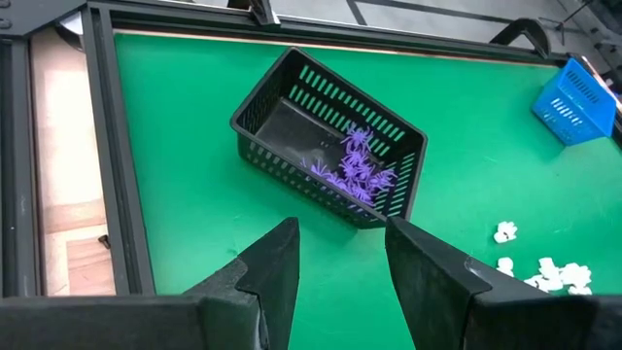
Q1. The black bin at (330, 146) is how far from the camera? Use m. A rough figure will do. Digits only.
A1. 0.31

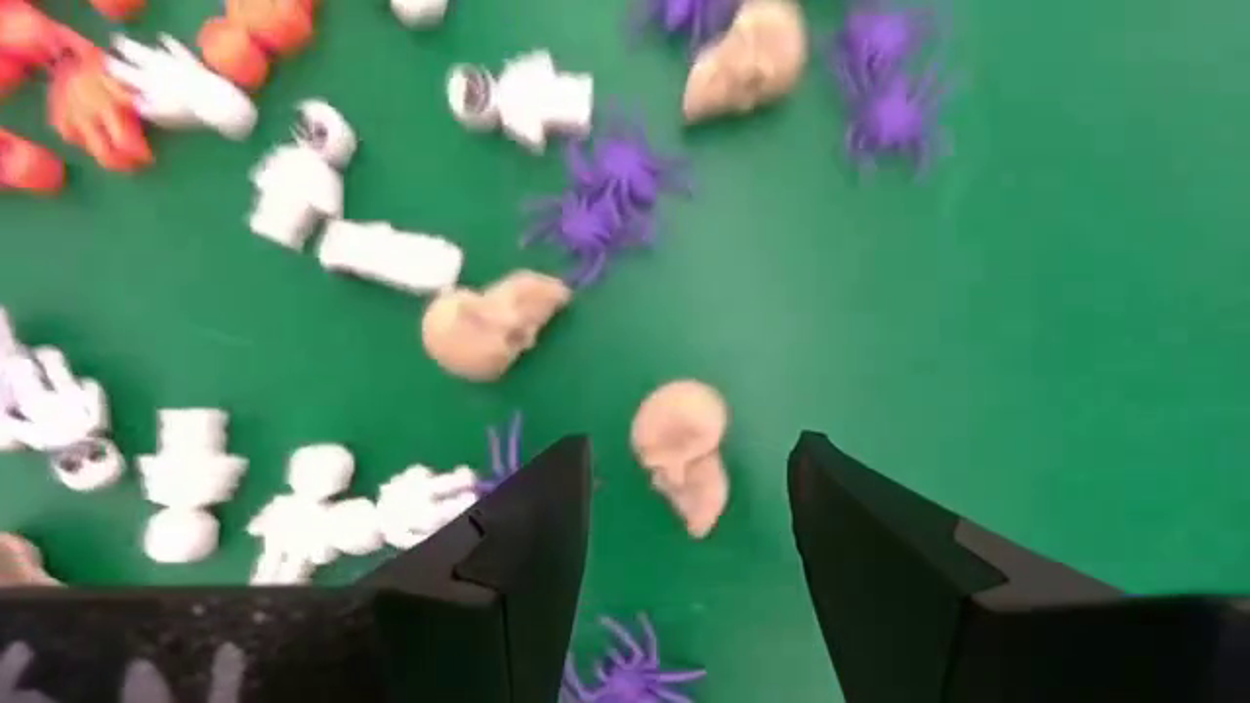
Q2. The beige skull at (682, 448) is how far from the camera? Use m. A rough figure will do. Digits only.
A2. 0.15

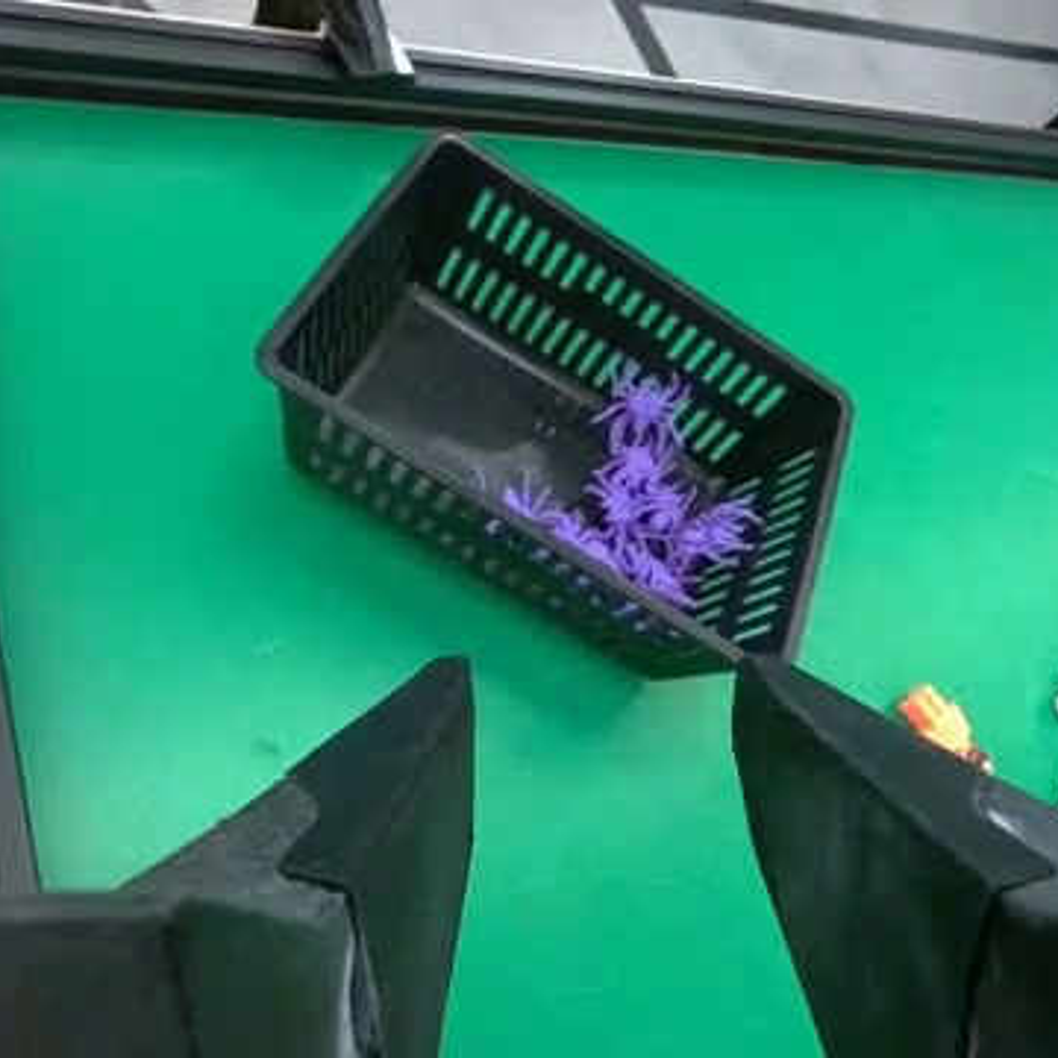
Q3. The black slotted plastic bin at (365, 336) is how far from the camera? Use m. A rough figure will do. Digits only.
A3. 0.29

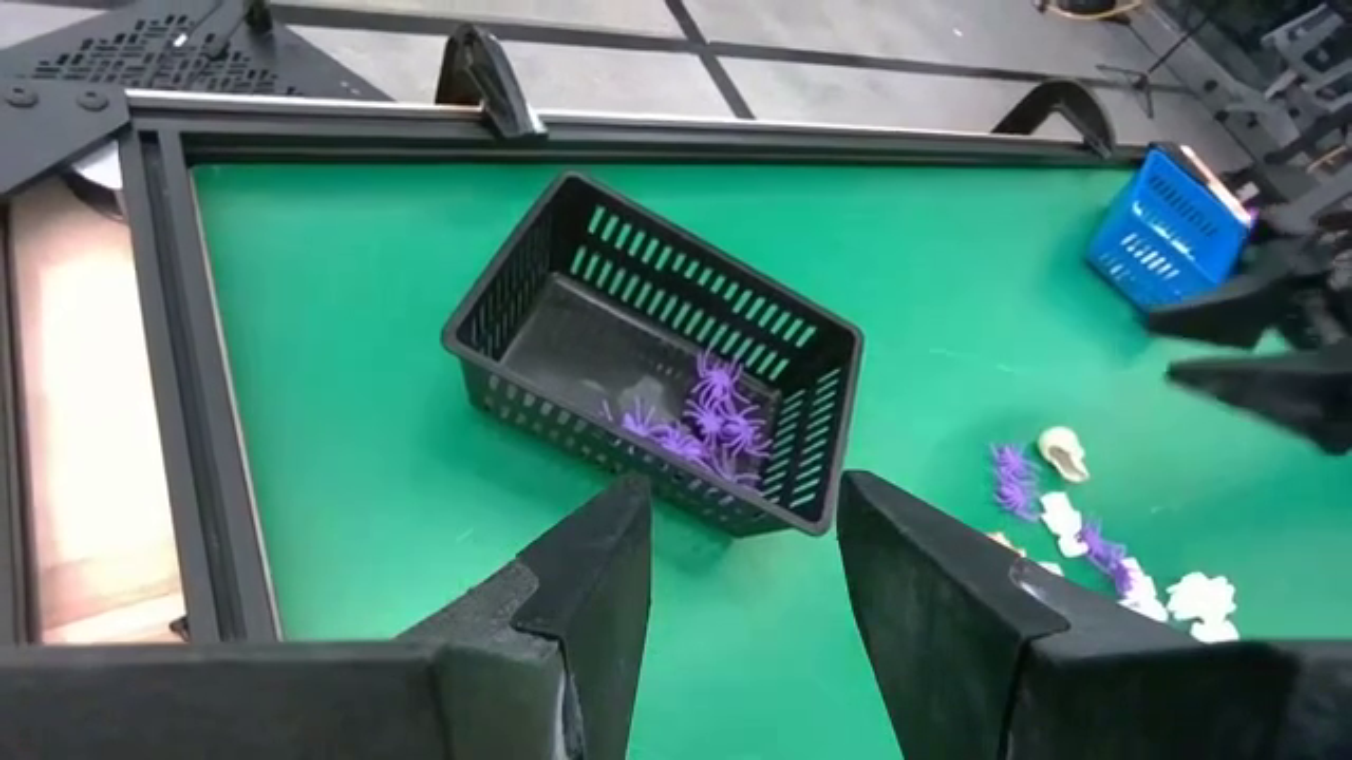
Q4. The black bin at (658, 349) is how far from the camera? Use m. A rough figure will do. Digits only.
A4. 0.33

